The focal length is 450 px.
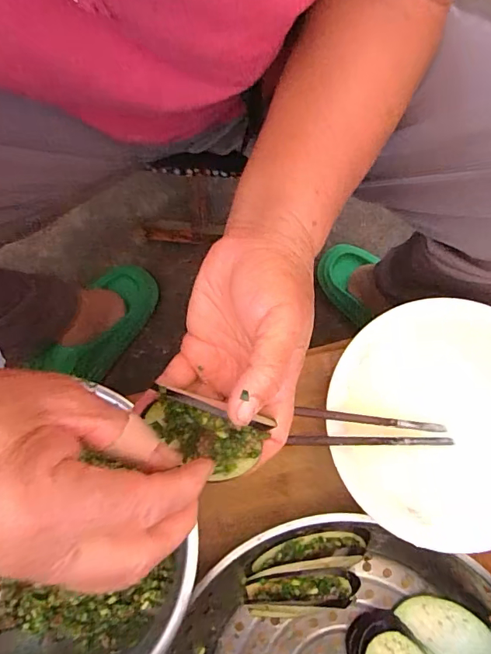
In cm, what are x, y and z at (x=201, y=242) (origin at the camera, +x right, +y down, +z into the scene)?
(-6.8, -14.0, 74.7)

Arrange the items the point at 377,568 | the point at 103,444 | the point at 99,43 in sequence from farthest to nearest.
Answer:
1. the point at 377,568
2. the point at 99,43
3. the point at 103,444

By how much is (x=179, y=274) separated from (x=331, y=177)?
1.672 ft

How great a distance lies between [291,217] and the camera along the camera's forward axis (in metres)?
0.259

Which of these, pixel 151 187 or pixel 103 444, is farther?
pixel 151 187

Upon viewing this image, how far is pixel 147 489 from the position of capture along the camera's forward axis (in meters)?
0.185

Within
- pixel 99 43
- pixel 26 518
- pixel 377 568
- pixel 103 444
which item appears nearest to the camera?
pixel 26 518

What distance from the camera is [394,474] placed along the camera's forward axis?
347 millimetres

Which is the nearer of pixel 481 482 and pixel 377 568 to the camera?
pixel 481 482

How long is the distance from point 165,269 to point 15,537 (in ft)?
2.042

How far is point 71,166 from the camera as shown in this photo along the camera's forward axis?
0.416 metres

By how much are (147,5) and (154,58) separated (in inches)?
1.87

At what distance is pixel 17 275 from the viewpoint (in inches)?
21.00

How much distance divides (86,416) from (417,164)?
304mm

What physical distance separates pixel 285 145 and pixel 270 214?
0.047m

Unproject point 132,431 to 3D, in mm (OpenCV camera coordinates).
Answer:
(-50, 48, 208)

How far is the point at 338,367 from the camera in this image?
1.180ft

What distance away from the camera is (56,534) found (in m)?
0.169

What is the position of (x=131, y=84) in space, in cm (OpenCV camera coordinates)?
(-6.9, -15.2, 29.0)

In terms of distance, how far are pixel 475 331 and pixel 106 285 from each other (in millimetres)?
534

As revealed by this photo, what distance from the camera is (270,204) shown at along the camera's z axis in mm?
267

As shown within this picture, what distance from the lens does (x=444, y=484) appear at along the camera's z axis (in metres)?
0.346

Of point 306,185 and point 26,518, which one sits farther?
point 306,185
